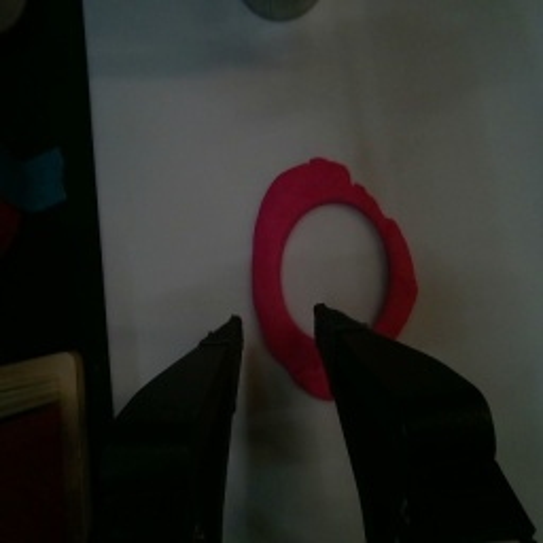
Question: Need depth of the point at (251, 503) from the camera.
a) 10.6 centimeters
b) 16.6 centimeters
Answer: b)

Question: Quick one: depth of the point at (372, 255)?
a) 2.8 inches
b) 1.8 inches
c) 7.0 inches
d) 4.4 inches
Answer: c)

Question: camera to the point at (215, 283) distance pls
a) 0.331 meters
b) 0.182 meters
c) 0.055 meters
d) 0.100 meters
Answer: b)

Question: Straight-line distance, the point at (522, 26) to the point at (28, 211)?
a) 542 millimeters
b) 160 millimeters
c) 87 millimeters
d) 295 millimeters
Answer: d)

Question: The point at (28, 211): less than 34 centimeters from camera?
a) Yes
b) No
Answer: a)

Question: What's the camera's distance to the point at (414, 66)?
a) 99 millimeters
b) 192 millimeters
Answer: b)

